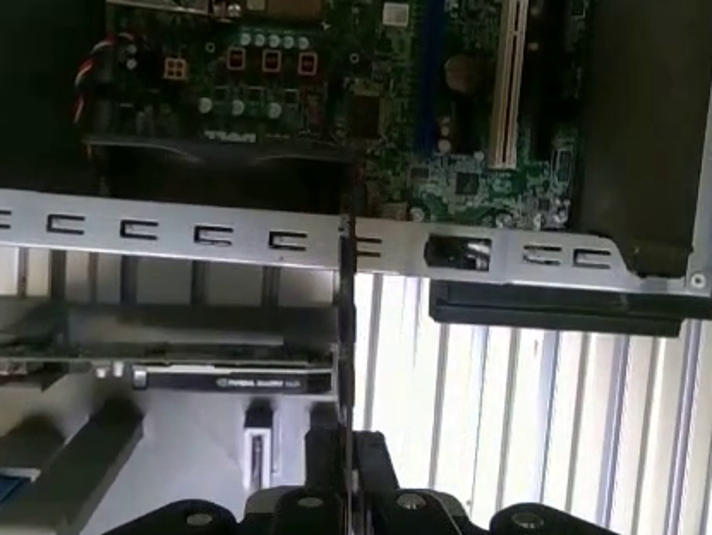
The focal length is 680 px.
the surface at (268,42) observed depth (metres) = 0.34
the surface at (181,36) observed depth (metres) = 0.34
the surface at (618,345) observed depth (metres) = 0.39
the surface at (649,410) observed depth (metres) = 0.40
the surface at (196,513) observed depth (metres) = 0.11
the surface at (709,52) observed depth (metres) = 0.22
